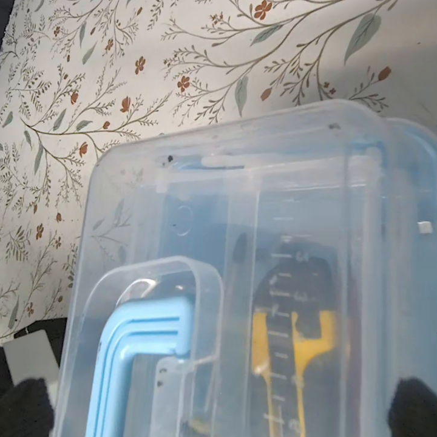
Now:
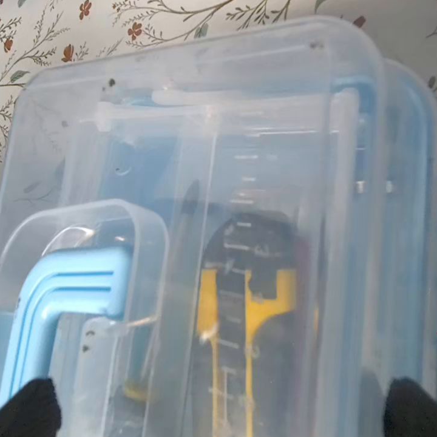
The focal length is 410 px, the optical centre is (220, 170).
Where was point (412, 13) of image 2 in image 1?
[434, 63]
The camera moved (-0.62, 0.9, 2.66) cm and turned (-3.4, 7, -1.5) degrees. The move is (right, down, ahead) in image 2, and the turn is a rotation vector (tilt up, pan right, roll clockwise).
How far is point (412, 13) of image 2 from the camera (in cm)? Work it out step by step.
Match in image 1: (434, 63)
Lens distortion: small, but non-square pixels can throw off triangulation
Estimated depth ≈ 21.0 cm
